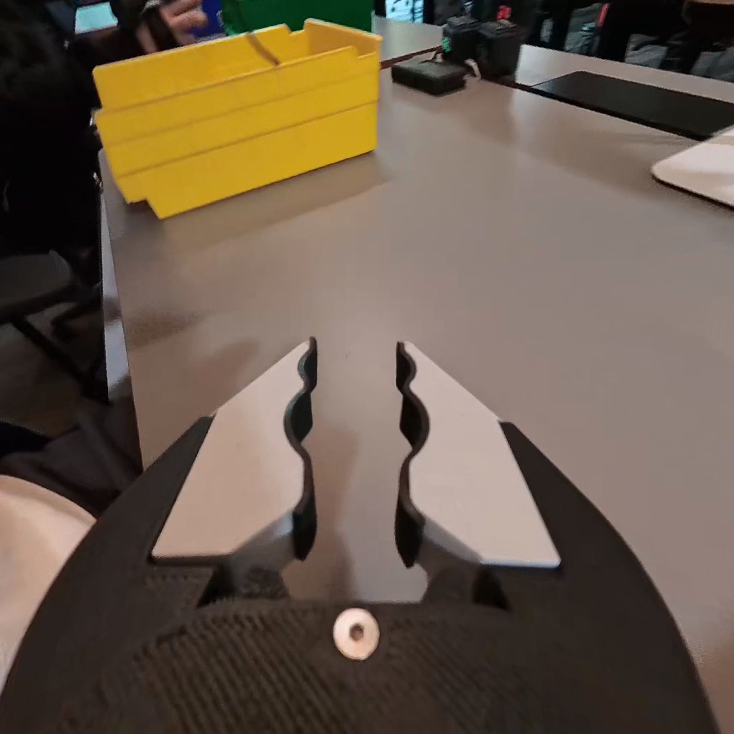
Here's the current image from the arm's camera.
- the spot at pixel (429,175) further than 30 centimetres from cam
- yes
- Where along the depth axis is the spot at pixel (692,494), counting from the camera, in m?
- 0.175 metres
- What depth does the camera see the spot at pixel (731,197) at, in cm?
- 32.1 centimetres
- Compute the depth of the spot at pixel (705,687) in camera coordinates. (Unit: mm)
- 130 millimetres
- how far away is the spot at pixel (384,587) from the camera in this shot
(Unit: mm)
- 160 millimetres
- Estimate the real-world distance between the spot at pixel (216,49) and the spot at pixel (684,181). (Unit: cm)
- 54.3 centimetres
